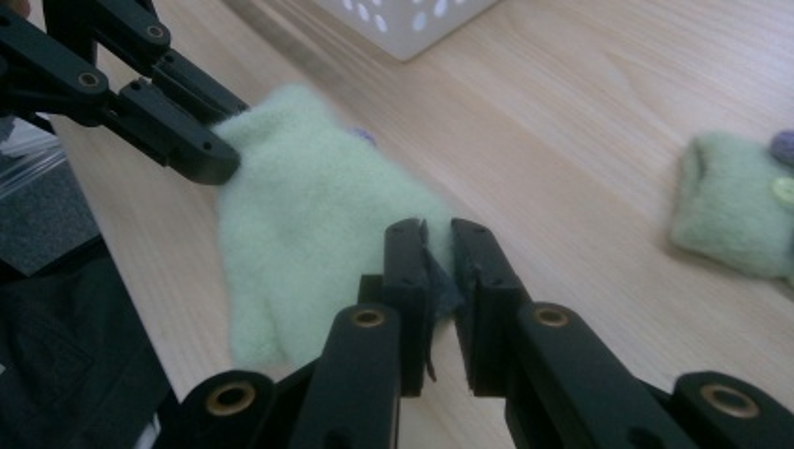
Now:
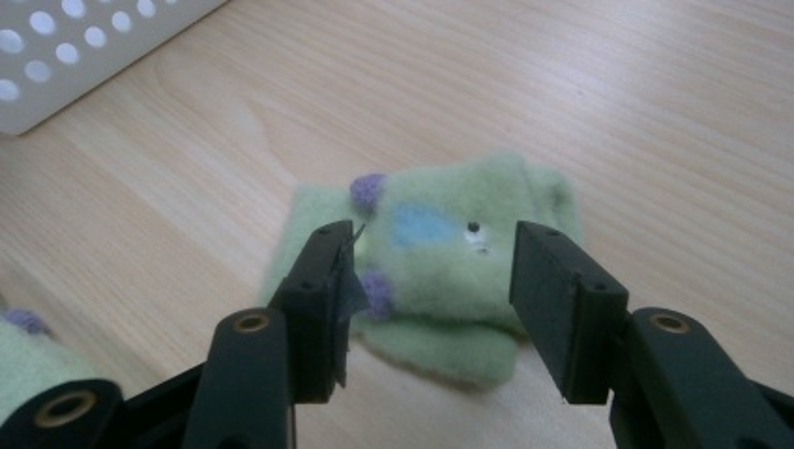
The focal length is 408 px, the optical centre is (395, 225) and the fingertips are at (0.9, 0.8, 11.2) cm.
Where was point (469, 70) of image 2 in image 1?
out of view
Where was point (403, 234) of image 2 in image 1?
out of view
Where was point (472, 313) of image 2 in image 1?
out of view
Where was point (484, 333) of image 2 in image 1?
out of view
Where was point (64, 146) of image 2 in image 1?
[442, 75]
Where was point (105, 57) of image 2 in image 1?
[476, 1]
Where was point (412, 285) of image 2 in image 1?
out of view
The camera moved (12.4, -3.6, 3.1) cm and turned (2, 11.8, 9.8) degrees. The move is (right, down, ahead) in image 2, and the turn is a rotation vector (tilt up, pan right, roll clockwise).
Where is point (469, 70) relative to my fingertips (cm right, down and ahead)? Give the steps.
Match in image 1: out of view, so can't triangulate
Depth ≈ 21.6 cm
Right of the camera = (x - centre x) * depth / focal length = (469 - 395) * 21.6 / 408 = 3.9 cm
Down from the camera = (y - centre y) * depth / focal length = (70 - 225) * 21.6 / 408 = -8.2 cm
Offset = (right, down, depth) - fingertips = (3.9, -8.2, 21.6) - (0.9, 0.8, 11.2) = (3.0, -9.0, 10.4) cm
Between the fingers? no
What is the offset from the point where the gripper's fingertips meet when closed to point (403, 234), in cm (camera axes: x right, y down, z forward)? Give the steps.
Match in image 1: out of view, so can't triangulate
Depth ≈ 14.0 cm
Right of the camera = (x - centre x) * depth / focal length = (403 - 395) * 14.0 / 408 = 0.3 cm
Down from the camera = (y - centre y) * depth / focal length = (234 - 225) * 14.0 / 408 = 0.3 cm
Offset = (right, down, depth) - fingertips = (0.3, 0.3, 14.0) - (0.9, 0.8, 11.2) = (-0.6, -0.5, 2.8) cm
Between the fingers? no
